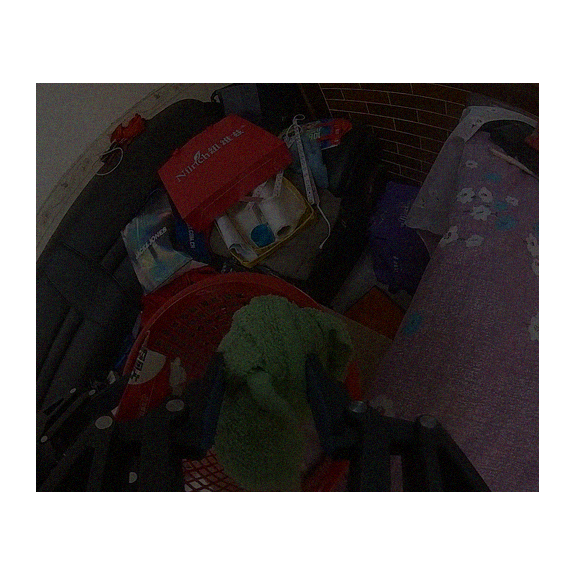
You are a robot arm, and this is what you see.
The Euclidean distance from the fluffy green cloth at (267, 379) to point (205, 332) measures 6.0 inches.
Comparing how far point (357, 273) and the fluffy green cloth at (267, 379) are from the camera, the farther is point (357, 273).
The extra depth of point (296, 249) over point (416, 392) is 18.8 inches.
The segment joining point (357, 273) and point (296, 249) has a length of 19.1 inches.
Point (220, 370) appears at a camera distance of 3.9 inches.
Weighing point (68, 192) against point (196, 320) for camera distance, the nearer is point (196, 320).
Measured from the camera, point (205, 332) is 9.1 inches away.
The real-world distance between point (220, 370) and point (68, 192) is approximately 45.8 inches.
